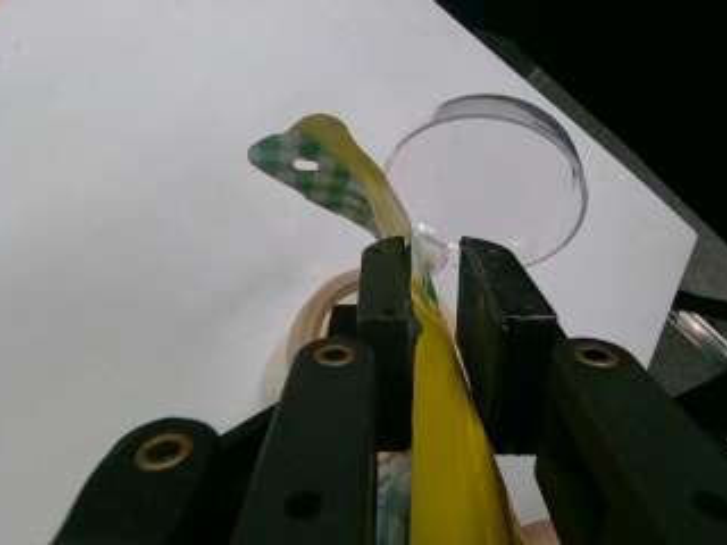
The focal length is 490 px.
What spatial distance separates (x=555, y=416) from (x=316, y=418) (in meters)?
0.038

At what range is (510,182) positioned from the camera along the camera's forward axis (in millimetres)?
193

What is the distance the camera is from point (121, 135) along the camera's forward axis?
12.26 inches

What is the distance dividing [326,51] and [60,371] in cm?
29.1

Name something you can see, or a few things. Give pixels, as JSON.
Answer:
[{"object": "clear round lid", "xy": [494, 171]}]

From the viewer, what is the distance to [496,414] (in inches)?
3.25

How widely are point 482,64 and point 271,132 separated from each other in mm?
219

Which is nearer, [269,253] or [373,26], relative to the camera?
[269,253]

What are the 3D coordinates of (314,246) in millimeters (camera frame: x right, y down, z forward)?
(-32, -17, 325)

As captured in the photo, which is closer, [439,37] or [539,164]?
[539,164]

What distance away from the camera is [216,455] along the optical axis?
63 millimetres

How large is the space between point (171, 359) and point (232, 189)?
11.4cm

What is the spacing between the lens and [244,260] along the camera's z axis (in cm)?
30.7

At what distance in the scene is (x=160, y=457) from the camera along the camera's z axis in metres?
0.062

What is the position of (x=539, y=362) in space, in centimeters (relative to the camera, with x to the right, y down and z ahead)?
(2.9, 1.5, 7.9)

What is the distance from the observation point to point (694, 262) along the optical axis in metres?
1.400

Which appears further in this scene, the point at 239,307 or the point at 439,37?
the point at 439,37

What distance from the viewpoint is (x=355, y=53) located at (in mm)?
400
